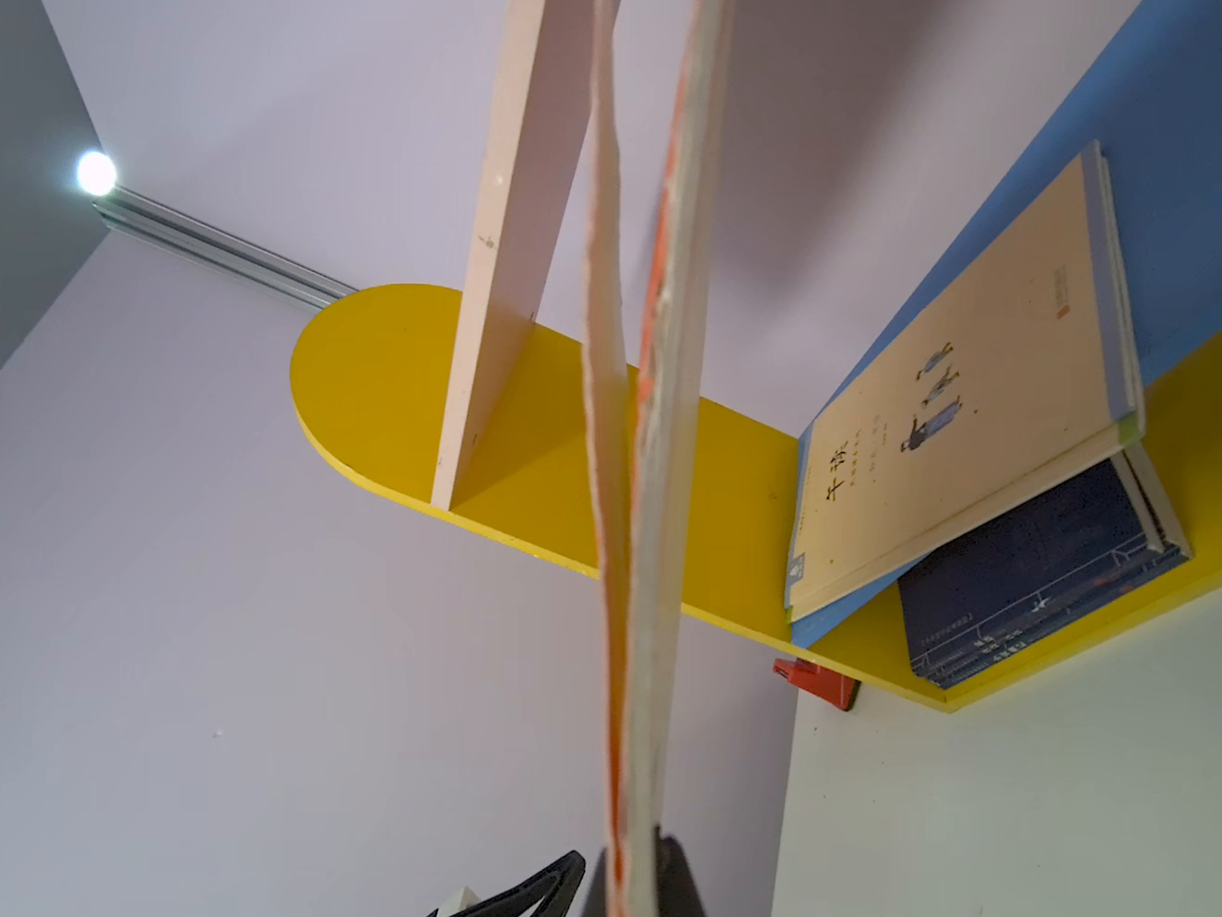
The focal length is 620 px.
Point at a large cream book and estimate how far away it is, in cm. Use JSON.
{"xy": [998, 398], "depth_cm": 30.8}
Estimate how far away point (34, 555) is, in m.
0.623
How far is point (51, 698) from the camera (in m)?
0.586
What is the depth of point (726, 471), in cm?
50.0
